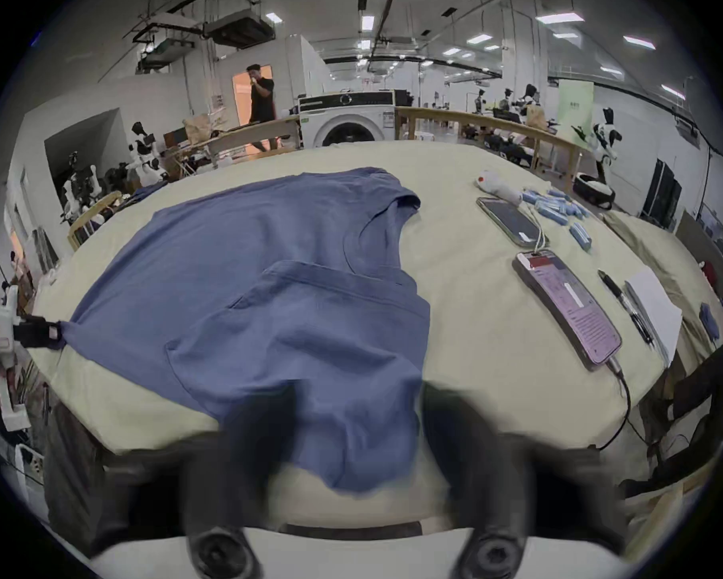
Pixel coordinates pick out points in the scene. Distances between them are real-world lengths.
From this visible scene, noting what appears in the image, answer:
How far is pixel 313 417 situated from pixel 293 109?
119.47 inches

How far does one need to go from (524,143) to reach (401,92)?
486.6 centimetres

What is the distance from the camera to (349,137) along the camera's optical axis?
123.7 cm

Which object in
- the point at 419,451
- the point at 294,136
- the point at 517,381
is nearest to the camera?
the point at 419,451

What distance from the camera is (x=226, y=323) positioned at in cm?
17.9

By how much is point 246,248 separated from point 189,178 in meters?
1.08

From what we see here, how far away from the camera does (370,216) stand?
0.986 ft

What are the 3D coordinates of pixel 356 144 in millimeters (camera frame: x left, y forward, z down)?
(17, 839, -618)

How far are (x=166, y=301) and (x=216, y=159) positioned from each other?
1.93 meters

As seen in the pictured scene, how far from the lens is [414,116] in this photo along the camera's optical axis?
1.11 meters

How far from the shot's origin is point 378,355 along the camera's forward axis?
154mm

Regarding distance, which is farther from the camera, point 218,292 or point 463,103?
point 463,103

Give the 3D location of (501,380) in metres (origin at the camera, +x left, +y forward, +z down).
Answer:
(-0.104, 0.139, 0.068)

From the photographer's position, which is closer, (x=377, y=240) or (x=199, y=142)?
(x=377, y=240)

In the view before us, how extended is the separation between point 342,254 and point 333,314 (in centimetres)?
8.8

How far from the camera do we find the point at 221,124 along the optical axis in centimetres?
130.8

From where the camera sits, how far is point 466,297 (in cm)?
19.9

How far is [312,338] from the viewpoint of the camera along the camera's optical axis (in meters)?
0.17

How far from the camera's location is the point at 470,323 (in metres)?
0.18

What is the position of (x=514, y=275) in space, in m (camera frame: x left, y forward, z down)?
(-0.173, 0.218, -0.015)

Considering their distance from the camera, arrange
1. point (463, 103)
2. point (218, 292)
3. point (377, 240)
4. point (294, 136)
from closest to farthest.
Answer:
1. point (218, 292)
2. point (377, 240)
3. point (294, 136)
4. point (463, 103)

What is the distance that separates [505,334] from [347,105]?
1455 millimetres

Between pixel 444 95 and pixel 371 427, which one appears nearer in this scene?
pixel 371 427
